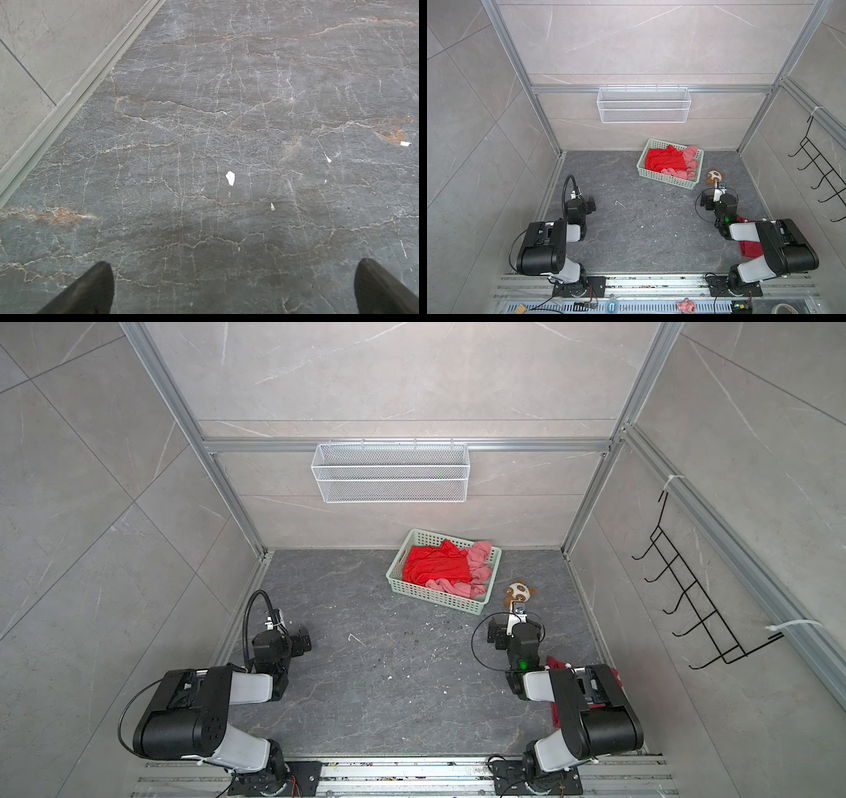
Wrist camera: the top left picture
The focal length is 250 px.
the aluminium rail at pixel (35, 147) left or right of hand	left
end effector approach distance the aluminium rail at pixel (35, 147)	17.5 centimetres
